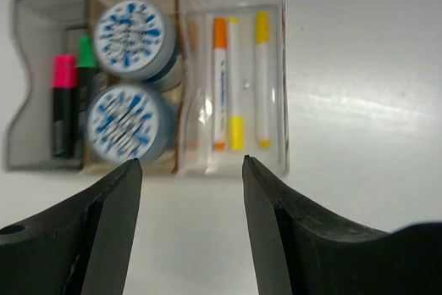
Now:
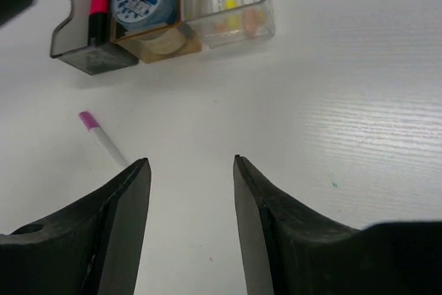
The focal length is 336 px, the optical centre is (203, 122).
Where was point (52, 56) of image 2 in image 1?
[7, 168]
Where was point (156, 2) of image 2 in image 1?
[147, 141]
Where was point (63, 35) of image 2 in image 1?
[21, 133]
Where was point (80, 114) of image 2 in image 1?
hidden
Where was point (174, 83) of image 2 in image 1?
[159, 201]
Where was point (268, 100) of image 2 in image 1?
hidden
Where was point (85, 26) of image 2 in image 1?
[49, 102]
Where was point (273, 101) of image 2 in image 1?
hidden
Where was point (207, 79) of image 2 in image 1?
[199, 207]
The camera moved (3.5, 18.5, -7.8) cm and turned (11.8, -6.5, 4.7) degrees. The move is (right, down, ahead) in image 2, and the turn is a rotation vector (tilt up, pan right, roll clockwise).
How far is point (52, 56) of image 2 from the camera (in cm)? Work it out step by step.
Match in image 1: (7, 168)
Lens distortion: small
Corrected for the turn = (7, 168) rotated by (-11.8, 6.5, -4.7) degrees = (53, 251)
Disparity in y = 251 - 56 = 195 px
Pixels from centre = 251 - 122 = 129 px
Depth = (focal length * move down - pixels from centre * move ahead) / disparity = (336 * 18.5 - 129 * (-7.8)) / 195 = (6216 - (-1006.2)) / 195 = 7222.2 / 195 = 37.0 cm
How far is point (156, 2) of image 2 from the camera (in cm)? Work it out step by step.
Match in image 1: (147, 141)
Lens distortion: small
Corrected for the turn = (147, 141) rotated by (-11.8, 6.5, -4.7) degrees = (189, 215)
Disparity in y = 215 - 2 = 213 px
Pixels from centre = 215 - 122 = 93 px
Depth = (focal length * move down - pixels from centre * move ahead) / disparity = (336 * 18.5 - 93 * (-7.8)) / 213 = (6216 - (-725.4)) / 213 = 6941.4 / 213 = 32.6 cm
